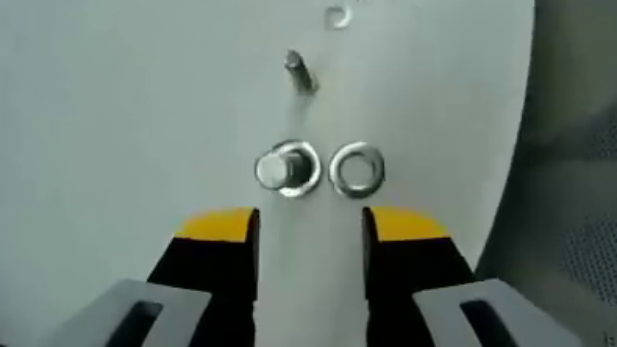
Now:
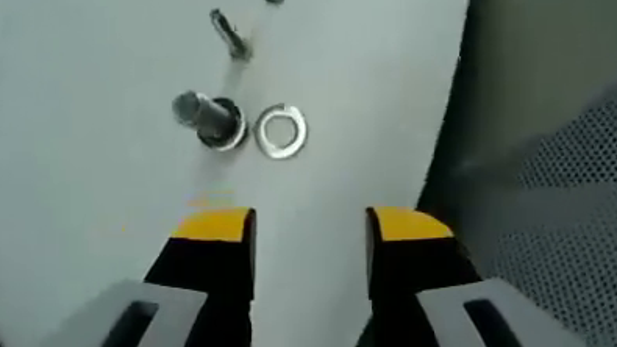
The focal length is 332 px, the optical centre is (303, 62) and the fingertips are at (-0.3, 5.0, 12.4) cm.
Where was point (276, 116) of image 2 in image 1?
[350, 153]
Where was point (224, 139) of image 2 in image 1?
[299, 185]
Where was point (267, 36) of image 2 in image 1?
[334, 67]
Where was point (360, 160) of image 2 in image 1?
[438, 191]
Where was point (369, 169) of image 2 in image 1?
[447, 199]
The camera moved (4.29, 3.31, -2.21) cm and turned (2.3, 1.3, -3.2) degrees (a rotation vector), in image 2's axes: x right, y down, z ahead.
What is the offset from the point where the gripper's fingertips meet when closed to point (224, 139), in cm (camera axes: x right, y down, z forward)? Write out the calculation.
Match in image 1: (299, 185)
Lens distortion: small
Without the rotation = (299, 185) rotated by (-2.3, -1.3, 3.2) degrees = (284, 200)
Shift in y = 200 - 139 = 61 px
Pixels from centre = 200 - 62 = 138 px
Depth = (focal length * move down - pixels from centre * move ahead) / shift = (332 * 3.31 - 138 * (-2.21)) / 61 = (1098.92 - (-304.98)) / 61 = 1403.9 / 61 = 23.0 cm
Right of the camera ≈ -5.8 cm
Down from the camera ≈ 5.6 cm
Offset = (right, down, depth) - fingertips = (-5.8, 5.6, 23.0) - (-0.3, 5.0, 12.4) = (-5.5, 0.6, 10.6) cm
Between the fingers? no
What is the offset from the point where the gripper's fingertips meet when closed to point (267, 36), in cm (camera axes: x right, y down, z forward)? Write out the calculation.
Match in image 1: (334, 67)
Lens distortion: small
Without the rotation = (334, 67) rotated by (-2.3, -1.3, 3.2) degrees = (326, 82)
Shift in x = 326 - 267 = 59 px
Pixels from centre = 326 - 303 = 23 px
Depth = (focal length * move right - pixels from centre * move ahead) / shift = (332 * 4.29 - 23 * (-2.21)) / 59 = (1424.28 - (-50.83)) / 59 = 1475.11 / 59 = 25.0 cm
Right of the camera = (x - centre x) * depth / focal length = (267 - 303) * 25.0 / 332 = -2.7 cm
Down from the camera = (y - centre y) * depth / focal length = (36 - 62) * 25.0 / 332 = -2.0 cm
Offset = (right, down, depth) - fingertips = (-2.7, -2.0, 25.0) - (-0.3, 5.0, 12.4) = (-2.4, -7.0, 12.6) cm
Between the fingers? no
